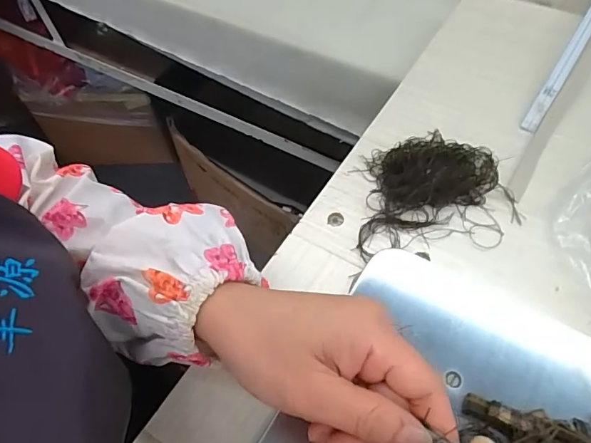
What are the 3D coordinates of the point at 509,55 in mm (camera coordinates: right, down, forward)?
(213, -166, 434)

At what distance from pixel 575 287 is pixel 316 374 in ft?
0.67

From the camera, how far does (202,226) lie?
0.24m

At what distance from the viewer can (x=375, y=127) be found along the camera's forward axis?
0.38 metres

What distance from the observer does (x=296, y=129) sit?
0.71 meters

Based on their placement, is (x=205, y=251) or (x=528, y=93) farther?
(x=528, y=93)

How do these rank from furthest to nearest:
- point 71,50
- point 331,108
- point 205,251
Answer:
point 71,50
point 331,108
point 205,251

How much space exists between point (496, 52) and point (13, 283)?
17.82 inches

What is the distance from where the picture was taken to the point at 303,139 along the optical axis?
72.6 cm

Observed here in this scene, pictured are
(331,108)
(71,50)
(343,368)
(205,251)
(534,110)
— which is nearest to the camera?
(343,368)

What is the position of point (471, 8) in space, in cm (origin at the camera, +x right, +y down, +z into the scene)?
(19.8, -23.9, 49.0)

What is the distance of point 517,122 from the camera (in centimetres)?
37.9

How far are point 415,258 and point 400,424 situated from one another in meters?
0.14

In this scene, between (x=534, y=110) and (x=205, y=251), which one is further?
(x=534, y=110)

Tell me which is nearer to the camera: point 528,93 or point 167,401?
point 167,401

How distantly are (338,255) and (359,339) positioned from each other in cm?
13.1

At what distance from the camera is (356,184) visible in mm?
344

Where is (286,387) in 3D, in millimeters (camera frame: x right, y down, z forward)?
(-4, 69, 182)

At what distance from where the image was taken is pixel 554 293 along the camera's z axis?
288 mm

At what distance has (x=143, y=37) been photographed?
0.68 meters

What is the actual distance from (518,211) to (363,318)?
19.8cm

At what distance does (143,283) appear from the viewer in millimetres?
212

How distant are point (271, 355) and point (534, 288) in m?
0.20
